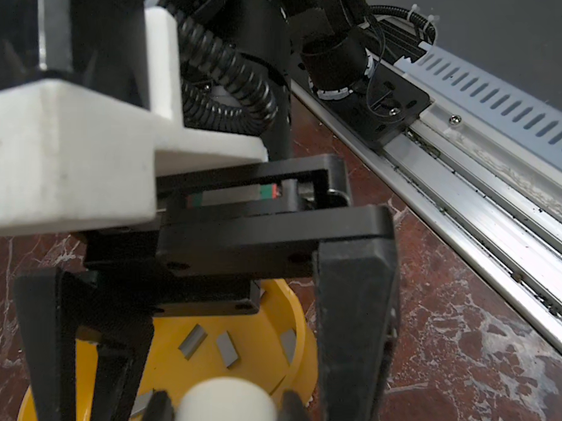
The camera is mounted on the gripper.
Operator: How far is the spot at (64, 135) to the spot at (552, 288)? Give it in m. Return JSON.
Robot: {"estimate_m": 0.326}
Operator: Tell me the distance from the viewpoint to the spot at (64, 135). Give it in m. Return JSON.
Robot: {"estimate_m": 0.057}
Operator: Looking at this photo, what's the depth of the spot at (450, 363)? Give it in m. Return JSON.
Robot: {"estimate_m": 0.306}
Operator: How far is the spot at (552, 288) from me, looking through this camera? Give it in m. Return JSON.
Robot: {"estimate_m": 0.305}
Operator: Could you estimate how far the spot at (544, 200) is from the camera? Give it in m. Return JSON.
Robot: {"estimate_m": 0.330}
